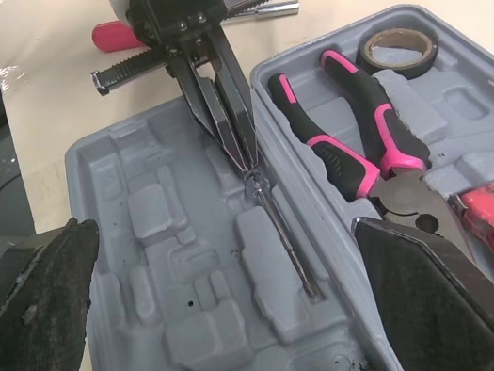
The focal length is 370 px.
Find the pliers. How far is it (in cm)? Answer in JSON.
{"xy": [405, 201], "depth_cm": 17.2}
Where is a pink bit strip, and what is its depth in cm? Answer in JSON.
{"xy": [372, 172], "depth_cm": 17.8}
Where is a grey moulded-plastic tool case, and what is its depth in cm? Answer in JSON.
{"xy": [204, 328], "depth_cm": 16.4}
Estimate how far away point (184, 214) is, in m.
0.200
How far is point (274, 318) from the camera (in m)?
0.161
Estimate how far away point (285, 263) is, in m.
0.173
